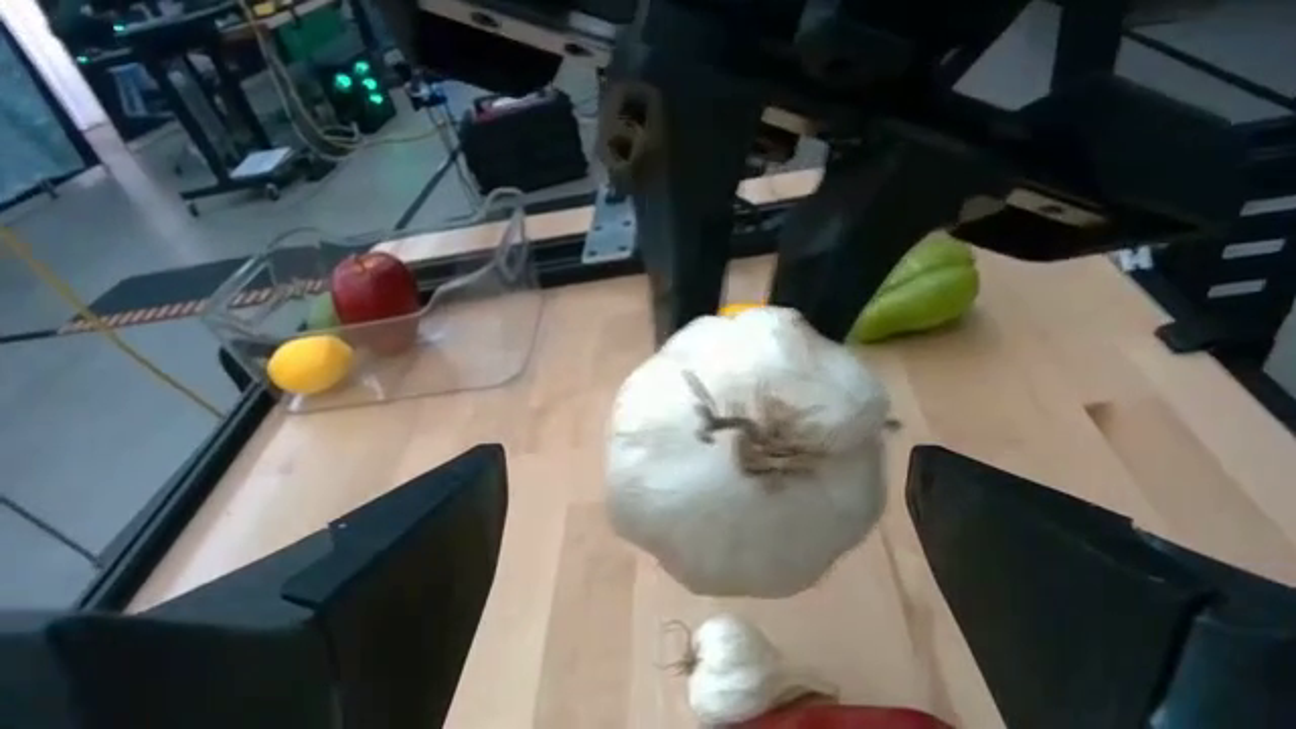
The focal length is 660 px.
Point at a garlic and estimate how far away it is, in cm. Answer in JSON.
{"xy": [750, 408], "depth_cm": 9.5}
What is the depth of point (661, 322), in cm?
14.7
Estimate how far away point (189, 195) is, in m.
4.314
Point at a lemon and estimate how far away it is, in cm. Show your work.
Location: (308, 365)
Edge pixels: (268, 364), (349, 364)
Size in pixels = 349 - 268 = 81 px
Actual size ≈ 6.8 cm
Depth = focal length × actual size / size in pixels = 660 × 6.8 / 81 = 55.4 cm
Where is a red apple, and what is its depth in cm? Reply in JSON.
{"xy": [375, 286], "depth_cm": 57.3}
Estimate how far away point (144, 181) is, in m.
4.823
